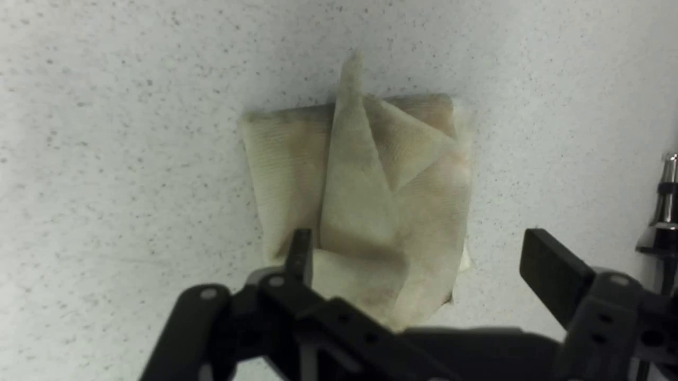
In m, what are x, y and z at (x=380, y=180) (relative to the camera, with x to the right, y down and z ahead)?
(0.021, -0.005, 0.203)

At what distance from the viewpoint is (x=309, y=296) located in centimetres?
10.8

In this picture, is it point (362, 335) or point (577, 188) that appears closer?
point (362, 335)

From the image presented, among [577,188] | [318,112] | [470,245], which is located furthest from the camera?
[577,188]

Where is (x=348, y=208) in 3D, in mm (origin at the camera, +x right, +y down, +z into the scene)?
(4, 10, 207)

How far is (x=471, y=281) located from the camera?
31.1 cm

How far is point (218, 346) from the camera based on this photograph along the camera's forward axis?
0.318 feet

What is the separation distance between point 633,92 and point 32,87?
1.594 feet

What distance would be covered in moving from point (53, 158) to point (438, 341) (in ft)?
0.571

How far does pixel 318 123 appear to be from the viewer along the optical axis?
216 millimetres

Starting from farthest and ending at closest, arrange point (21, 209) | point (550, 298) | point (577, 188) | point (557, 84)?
point (577, 188) → point (557, 84) → point (21, 209) → point (550, 298)

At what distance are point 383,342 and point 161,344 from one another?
5.1cm

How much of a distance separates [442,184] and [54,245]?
0.674 ft

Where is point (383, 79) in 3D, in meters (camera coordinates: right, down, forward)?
(0.027, -0.070, 0.245)

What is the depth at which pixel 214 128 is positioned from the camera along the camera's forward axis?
0.655ft

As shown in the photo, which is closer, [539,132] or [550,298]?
[550,298]

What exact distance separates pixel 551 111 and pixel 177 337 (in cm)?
33.9

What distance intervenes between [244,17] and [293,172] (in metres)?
0.083

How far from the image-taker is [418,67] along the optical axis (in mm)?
257

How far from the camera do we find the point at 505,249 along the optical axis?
326 mm

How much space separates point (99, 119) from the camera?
0.575 ft

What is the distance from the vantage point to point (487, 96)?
0.953 ft

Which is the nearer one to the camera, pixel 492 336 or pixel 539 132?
pixel 492 336
